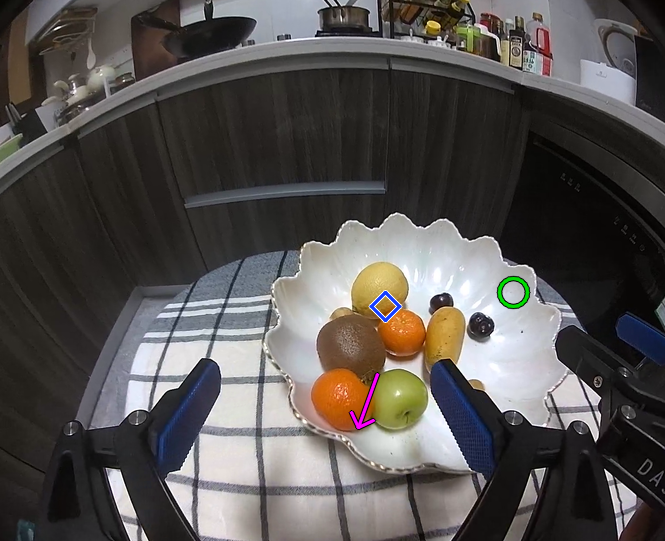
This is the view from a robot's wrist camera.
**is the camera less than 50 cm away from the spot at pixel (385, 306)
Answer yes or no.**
Yes

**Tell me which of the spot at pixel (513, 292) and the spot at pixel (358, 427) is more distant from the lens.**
The spot at pixel (513, 292)

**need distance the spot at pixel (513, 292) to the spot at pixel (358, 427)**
22.4 cm

